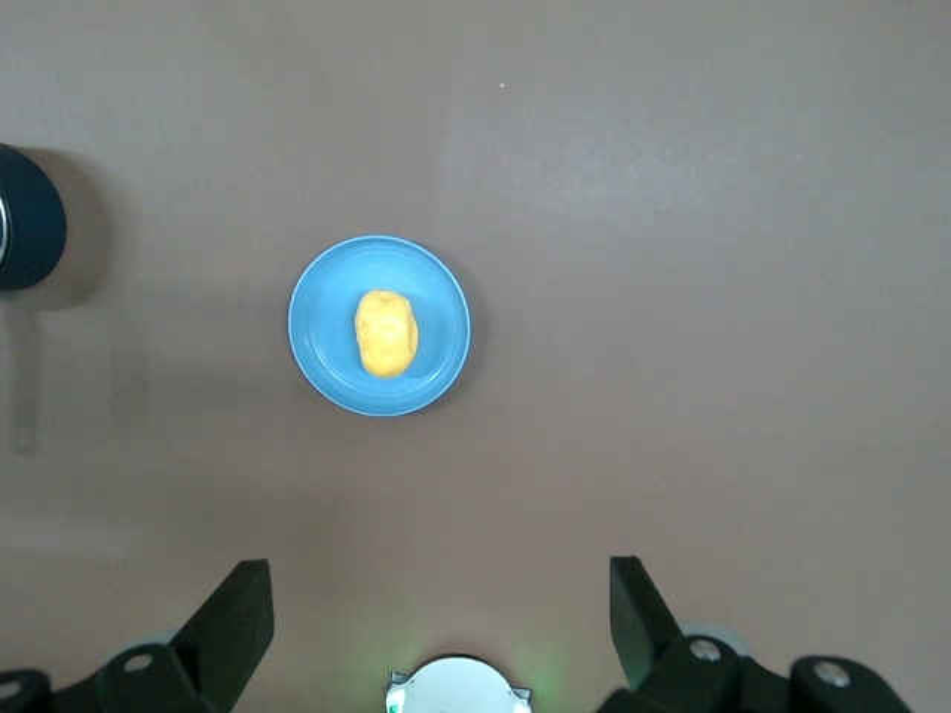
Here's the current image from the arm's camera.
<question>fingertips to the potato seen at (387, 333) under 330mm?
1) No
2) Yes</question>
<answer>1</answer>
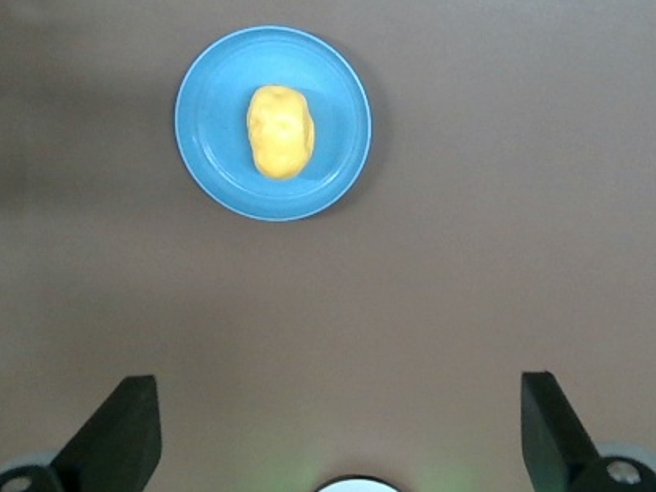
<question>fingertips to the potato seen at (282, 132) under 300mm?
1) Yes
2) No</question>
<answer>2</answer>
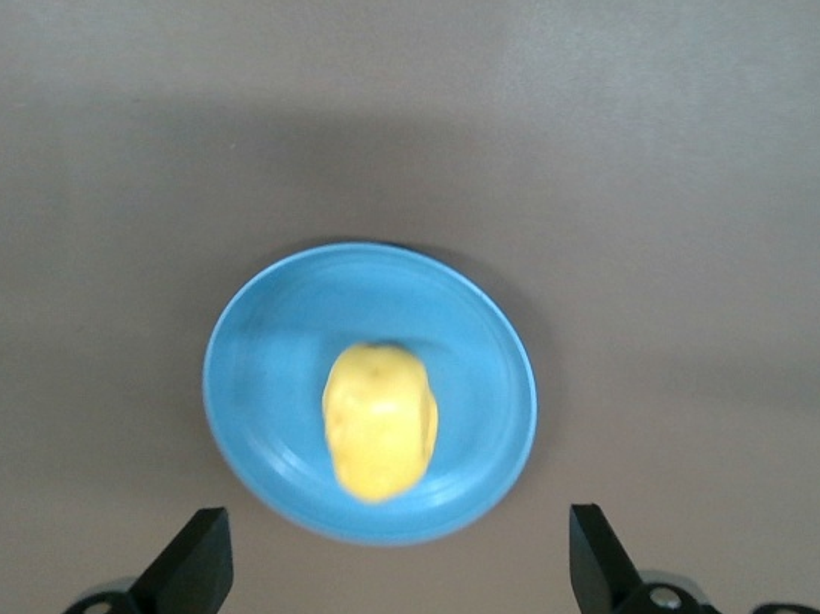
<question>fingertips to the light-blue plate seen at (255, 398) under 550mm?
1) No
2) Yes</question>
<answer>2</answer>
